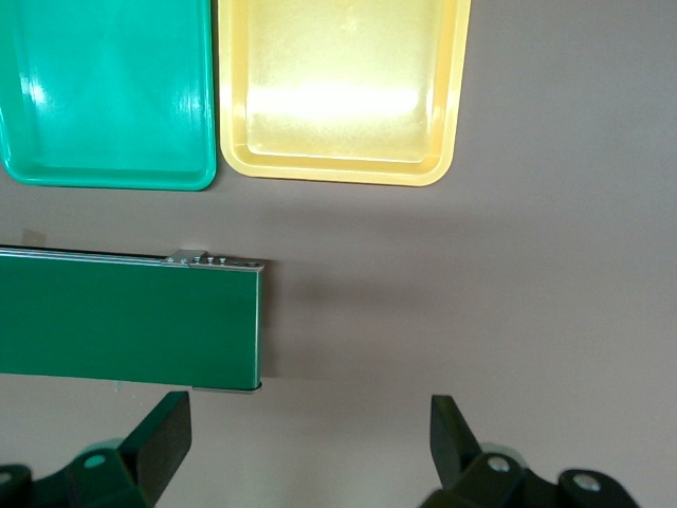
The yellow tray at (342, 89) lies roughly 15.8 inches from the fingertips.
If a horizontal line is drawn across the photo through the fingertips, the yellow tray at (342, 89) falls above it.
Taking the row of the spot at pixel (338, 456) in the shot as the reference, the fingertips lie above it.
